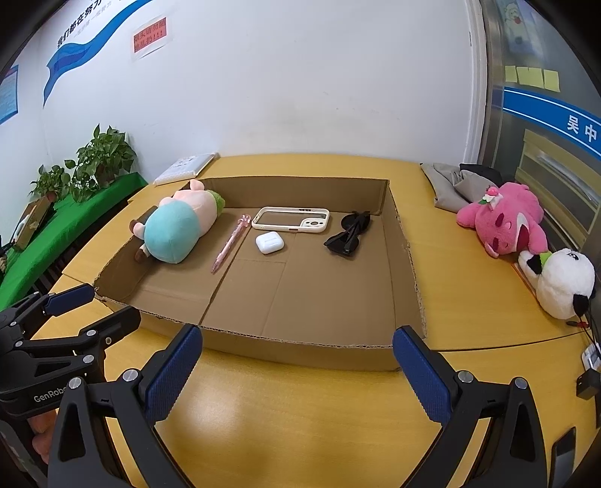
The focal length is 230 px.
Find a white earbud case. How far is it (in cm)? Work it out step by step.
Position in the image: (269, 242)
Endpoints: (257, 247), (281, 238)
Size in the image = sqrt((281 - 257)^2 + (247 - 238)^2) = 26 px
Physical size: about 4.4 cm
Distance = focal length * physical size / size in the image = 230 * 4.4 / 26 = 38.9 cm
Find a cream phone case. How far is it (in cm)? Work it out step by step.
Position in the image: (291, 219)
Endpoints: (253, 218), (328, 221)
Size in the image = sqrt((328 - 253)^2 + (221 - 218)^2) = 75 px
Physical size: about 15.4 cm
Distance = focal length * physical size / size in the image = 230 * 15.4 / 75 = 47.2 cm
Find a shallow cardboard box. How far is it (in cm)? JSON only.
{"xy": [404, 263], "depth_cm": 26.5}
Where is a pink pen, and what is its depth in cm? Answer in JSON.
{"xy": [229, 244], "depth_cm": 39.6}
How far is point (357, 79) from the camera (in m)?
0.615
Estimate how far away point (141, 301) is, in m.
0.311
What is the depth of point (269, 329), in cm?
27.6
